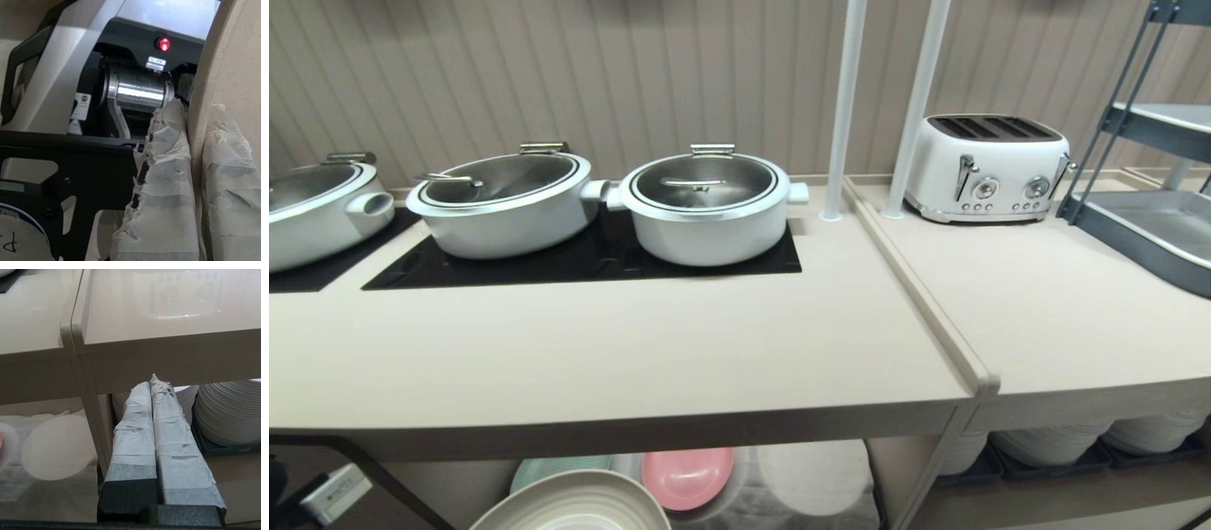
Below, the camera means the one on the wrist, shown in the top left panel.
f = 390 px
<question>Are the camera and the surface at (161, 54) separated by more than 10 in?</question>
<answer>yes</answer>
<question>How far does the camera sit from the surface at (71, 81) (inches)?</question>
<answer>Roughly 32.0 in.</answer>
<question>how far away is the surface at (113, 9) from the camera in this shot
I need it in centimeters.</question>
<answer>76.2 cm.</answer>
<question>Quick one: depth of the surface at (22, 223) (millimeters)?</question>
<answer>That's 215 mm.</answer>
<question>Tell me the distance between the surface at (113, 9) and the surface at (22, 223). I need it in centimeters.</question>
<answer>About 61.7 cm apart.</answer>
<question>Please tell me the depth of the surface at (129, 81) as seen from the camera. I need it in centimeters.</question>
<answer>Maybe 87.4 cm.</answer>
